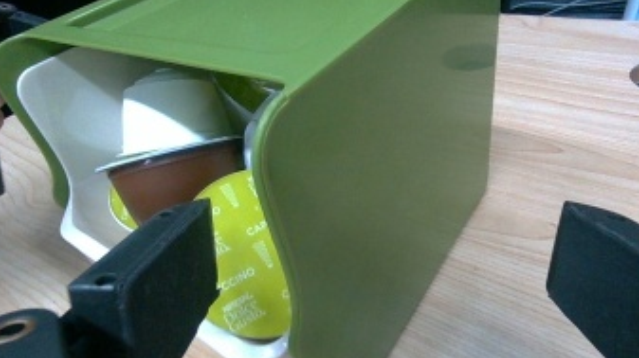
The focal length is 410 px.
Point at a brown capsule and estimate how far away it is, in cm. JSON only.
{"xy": [173, 171], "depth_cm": 13.8}
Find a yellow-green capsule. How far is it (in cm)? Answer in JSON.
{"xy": [247, 262], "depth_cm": 12.5}
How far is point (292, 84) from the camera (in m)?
0.08
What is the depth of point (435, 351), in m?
0.17
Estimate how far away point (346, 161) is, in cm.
10.2
